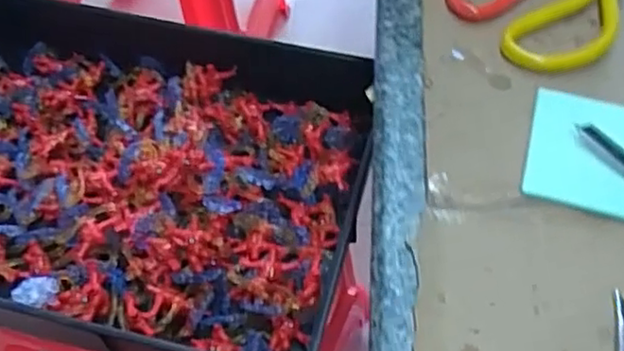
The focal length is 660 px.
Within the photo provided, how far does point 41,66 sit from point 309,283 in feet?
1.35

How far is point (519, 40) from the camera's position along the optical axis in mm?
408

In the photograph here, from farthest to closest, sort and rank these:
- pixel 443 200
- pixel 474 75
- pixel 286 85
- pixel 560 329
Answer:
pixel 286 85 → pixel 474 75 → pixel 443 200 → pixel 560 329

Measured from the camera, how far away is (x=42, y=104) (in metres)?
0.70

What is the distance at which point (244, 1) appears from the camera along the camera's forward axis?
1660mm

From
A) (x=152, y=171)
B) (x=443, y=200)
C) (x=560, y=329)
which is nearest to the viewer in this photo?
(x=560, y=329)

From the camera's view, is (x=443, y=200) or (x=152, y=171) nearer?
(x=443, y=200)

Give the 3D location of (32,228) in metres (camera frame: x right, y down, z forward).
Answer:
(-0.250, 0.047, 0.614)

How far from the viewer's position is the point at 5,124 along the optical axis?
70.7 cm

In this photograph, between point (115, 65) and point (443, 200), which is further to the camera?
point (115, 65)

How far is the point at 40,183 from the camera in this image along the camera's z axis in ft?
2.06

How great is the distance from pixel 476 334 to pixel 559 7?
229mm

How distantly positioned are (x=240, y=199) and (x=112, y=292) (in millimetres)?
133

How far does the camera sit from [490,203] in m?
0.34

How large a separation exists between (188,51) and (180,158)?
0.536 ft

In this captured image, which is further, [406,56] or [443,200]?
[406,56]

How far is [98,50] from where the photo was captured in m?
0.74

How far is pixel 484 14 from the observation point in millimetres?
424

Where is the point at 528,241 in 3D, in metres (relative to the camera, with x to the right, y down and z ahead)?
(0.109, 0.033, 0.328)

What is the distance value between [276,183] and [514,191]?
1.012ft

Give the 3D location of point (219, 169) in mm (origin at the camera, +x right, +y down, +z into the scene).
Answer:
(-79, -5, 578)

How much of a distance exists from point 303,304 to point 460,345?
25.2 centimetres

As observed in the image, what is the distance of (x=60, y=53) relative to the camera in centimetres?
75.8
